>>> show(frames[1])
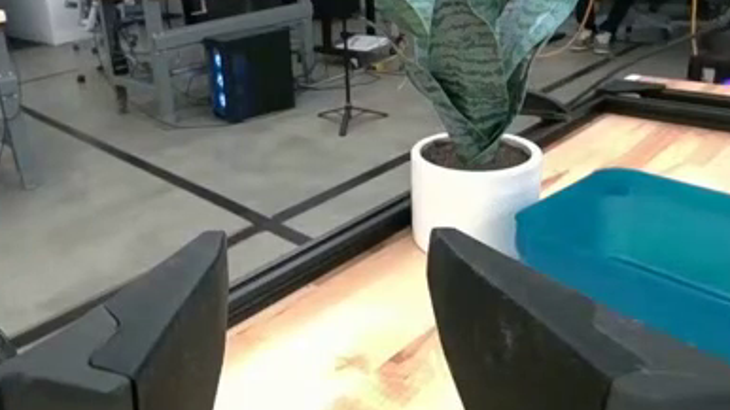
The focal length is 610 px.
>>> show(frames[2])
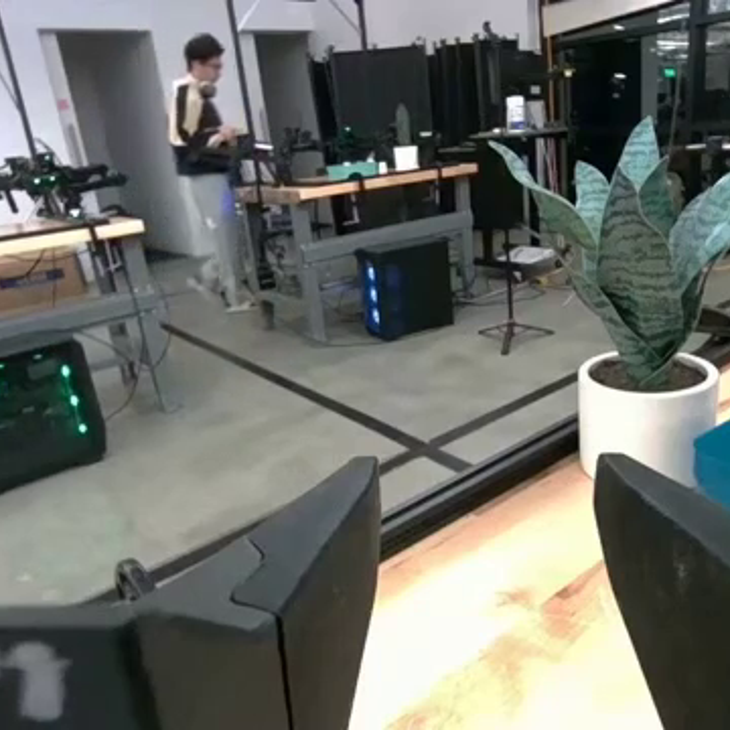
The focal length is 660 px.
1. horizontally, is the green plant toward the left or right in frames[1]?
right
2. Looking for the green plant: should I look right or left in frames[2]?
right
